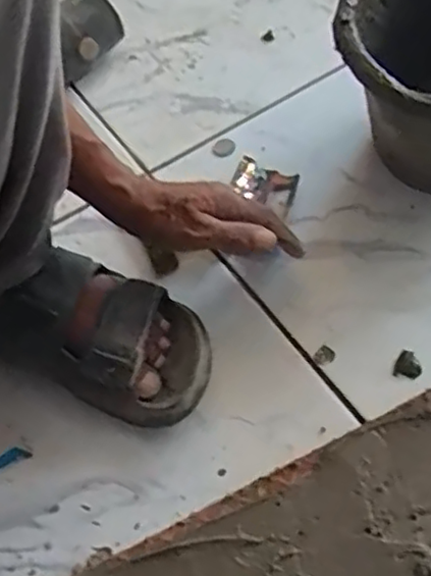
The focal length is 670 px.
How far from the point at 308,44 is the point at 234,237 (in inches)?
15.26

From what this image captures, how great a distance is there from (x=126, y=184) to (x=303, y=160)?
0.780 feet

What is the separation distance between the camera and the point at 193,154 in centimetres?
72.2

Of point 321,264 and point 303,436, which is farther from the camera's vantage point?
point 321,264

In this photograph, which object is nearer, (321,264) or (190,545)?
(190,545)

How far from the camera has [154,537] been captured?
0.487 metres

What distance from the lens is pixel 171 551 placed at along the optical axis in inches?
18.53

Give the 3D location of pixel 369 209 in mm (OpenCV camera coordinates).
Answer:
(150, -76, 642)

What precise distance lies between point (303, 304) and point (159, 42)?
1.356ft

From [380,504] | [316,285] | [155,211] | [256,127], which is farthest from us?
[256,127]

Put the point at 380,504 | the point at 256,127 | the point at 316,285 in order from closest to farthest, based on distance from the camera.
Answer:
1. the point at 380,504
2. the point at 316,285
3. the point at 256,127

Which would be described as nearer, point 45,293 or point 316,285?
point 45,293

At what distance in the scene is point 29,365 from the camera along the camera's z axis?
55.2 centimetres

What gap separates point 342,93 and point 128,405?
386mm

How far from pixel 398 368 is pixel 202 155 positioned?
322 mm

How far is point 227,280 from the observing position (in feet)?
2.031

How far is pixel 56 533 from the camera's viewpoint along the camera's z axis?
1.685 ft

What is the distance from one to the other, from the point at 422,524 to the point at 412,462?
0.150 ft

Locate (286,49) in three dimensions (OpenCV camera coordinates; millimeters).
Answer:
(87, -283, 804)

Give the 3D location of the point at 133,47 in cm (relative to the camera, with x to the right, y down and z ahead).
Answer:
(-9.6, -29.0, 84.1)

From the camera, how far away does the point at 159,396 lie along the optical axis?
53.3 centimetres

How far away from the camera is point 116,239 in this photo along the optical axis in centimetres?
66.6

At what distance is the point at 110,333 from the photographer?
54.8 centimetres
